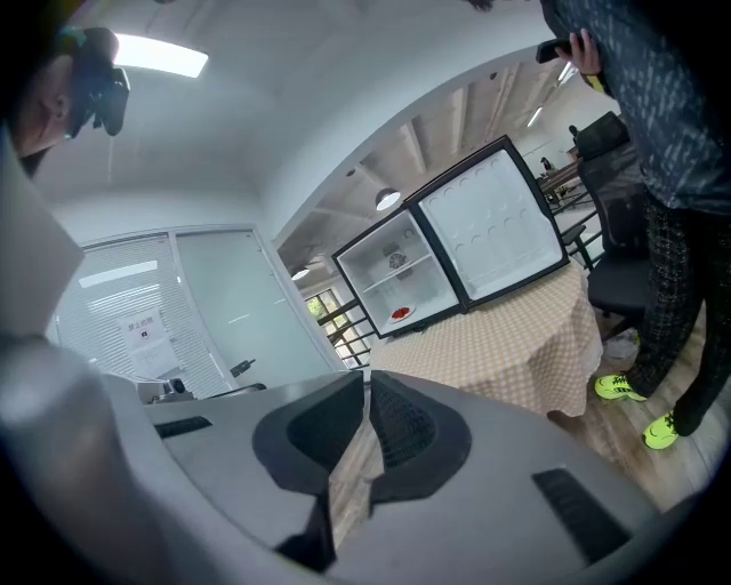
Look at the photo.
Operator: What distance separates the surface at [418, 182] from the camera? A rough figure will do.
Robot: 4.63 metres
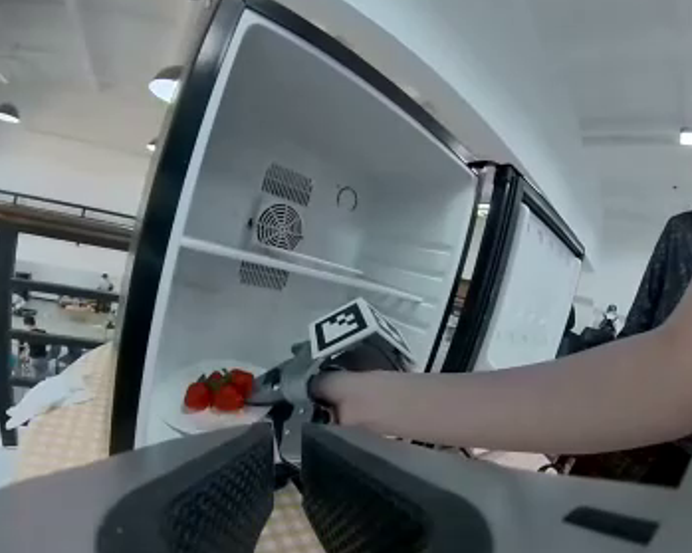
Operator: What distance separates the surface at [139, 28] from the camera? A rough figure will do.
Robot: 2.45 metres
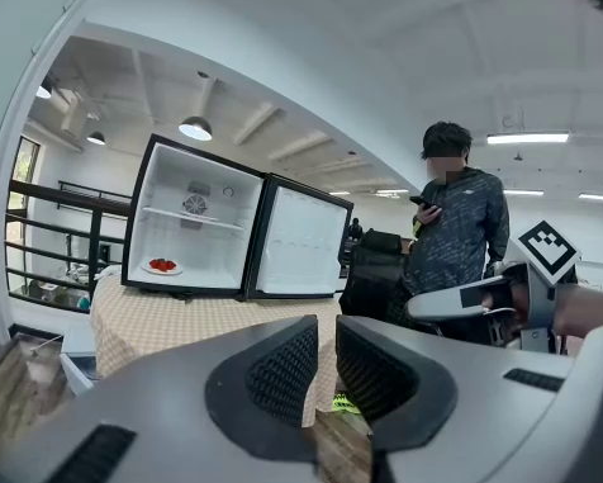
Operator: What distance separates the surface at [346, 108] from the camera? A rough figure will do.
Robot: 1.83 metres
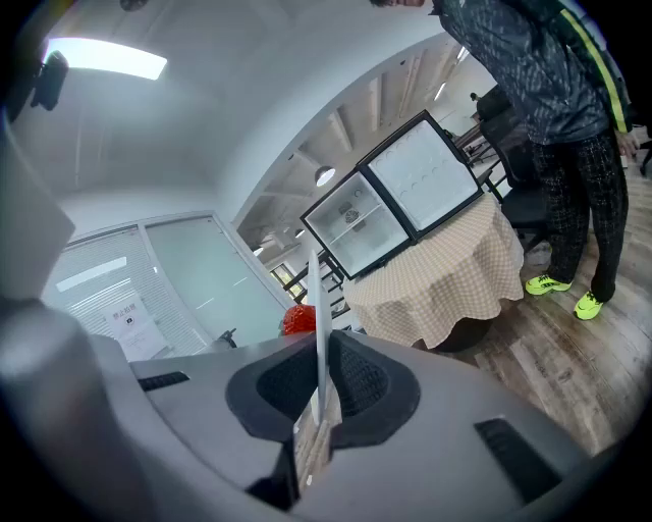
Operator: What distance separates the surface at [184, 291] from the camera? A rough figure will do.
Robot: 1.10 metres
